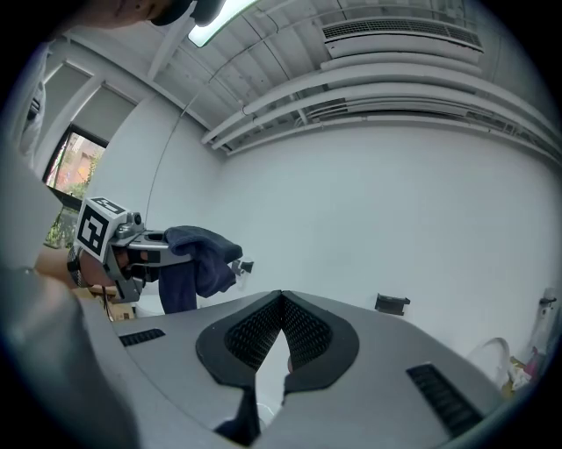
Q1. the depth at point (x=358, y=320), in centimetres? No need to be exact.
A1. From where the picture was taken, point (x=358, y=320) is about 6 centimetres away.

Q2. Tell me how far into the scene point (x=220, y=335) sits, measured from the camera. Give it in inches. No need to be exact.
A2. In this image, the depth of point (x=220, y=335) is roughly 2 inches.

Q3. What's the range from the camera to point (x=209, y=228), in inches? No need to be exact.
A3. The range from the camera to point (x=209, y=228) is 63 inches.

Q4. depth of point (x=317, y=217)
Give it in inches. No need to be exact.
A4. The estimated depth of point (x=317, y=217) from the camera is 37 inches.

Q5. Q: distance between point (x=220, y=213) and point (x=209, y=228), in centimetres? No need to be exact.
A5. The direct distance between point (x=220, y=213) and point (x=209, y=228) works out to 27 centimetres.

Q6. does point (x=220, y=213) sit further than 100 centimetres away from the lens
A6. Yes

